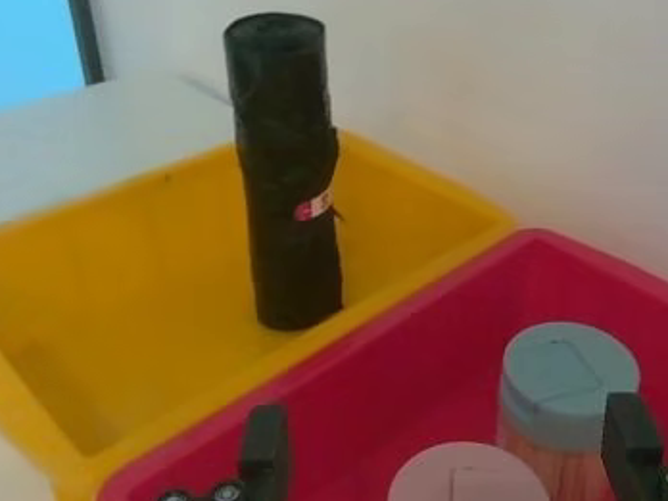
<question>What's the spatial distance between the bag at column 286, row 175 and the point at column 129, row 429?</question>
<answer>5.4 in</answer>
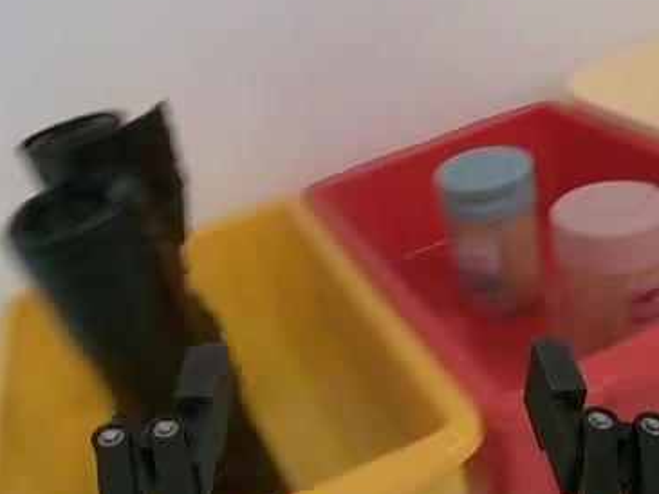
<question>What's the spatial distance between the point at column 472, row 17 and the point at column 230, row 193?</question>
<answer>8.0 in</answer>
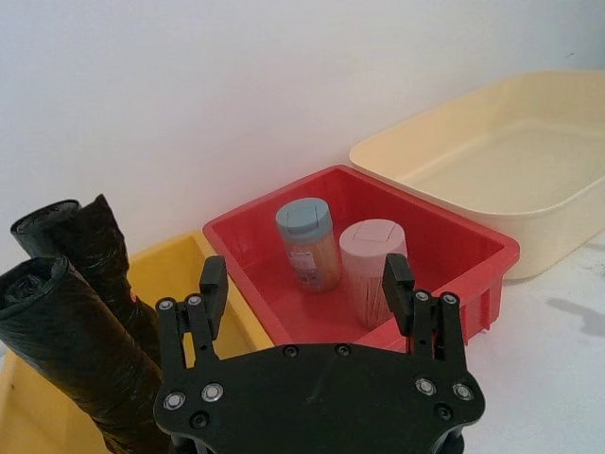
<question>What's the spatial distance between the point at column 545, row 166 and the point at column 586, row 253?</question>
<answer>7.3 in</answer>
